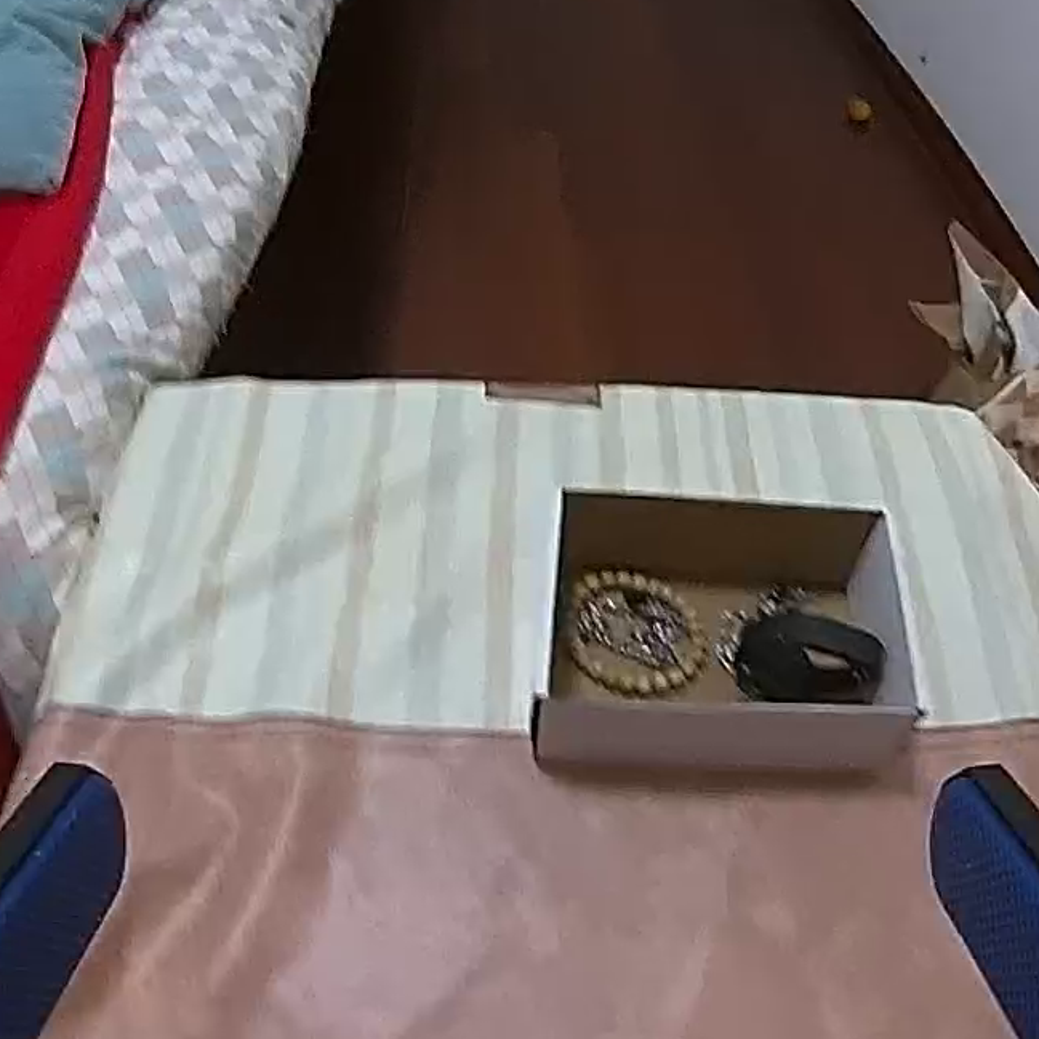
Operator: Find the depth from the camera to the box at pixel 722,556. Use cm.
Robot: 51.6
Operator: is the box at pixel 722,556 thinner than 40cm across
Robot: yes
